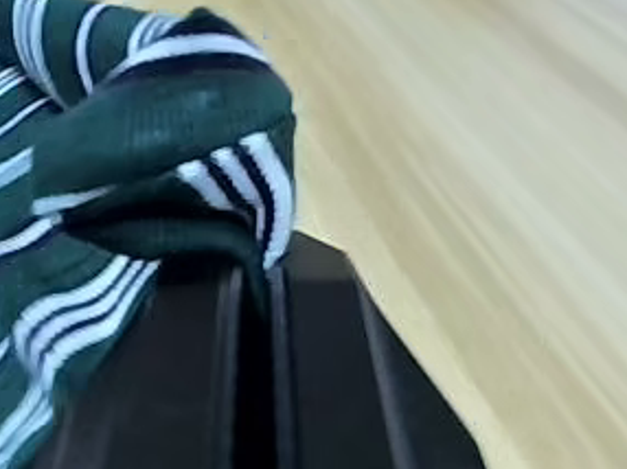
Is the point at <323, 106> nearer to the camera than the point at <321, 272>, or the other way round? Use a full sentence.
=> Of the point at <321, 272> and the point at <323, 106>, nearest the camera position is the point at <321, 272>.
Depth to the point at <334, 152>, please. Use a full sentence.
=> The distance from the camera to the point at <334, 152> comes out to 29.9 cm.
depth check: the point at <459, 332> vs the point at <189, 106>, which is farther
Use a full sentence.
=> Measured from the camera, the farther of the point at <459, 332> and the point at <189, 106> is the point at <459, 332>.
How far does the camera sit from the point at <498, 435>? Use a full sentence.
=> The range from the camera to the point at <498, 435> is 20.9 cm.
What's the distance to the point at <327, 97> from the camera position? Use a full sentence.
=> Judging by eye, the point at <327, 97> is 33.5 cm from the camera.
